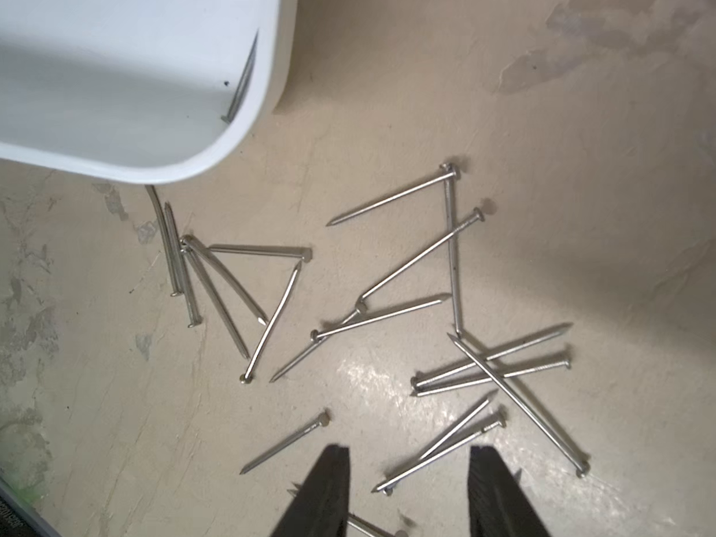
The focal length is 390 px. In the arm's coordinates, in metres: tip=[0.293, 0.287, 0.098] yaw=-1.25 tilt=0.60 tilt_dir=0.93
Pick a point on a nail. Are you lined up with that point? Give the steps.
Nail: pixel (451, 172)
Going straight down, the gripper lands at: (480, 375)
Gap right in the image ≈ -0.013 m
Gap up in the image ≈ 0.085 m
Image right, in the arm's axes = (cos(yaw), sin(yaw)) = (cos(-1.25), sin(-1.25)) = (0.315, -0.949)
Image up, in the arm's axes = (-sin(yaw), cos(yaw)) = (0.949, 0.315)
Move = gap right × image right + gap up × image up = -0.013 × (0.315, -0.949) + 0.085 × (0.949, 0.315) = (0.077, 0.039) m
Goal = tip + move = (0.293, 0.287) + (0.077, 0.039) = (0.370, 0.326) m
Length of the move = √(0.077² + 0.039²) = 0.086 m
Lined up (within 0.02 m)? 0.086 ≥ 0.02, so no
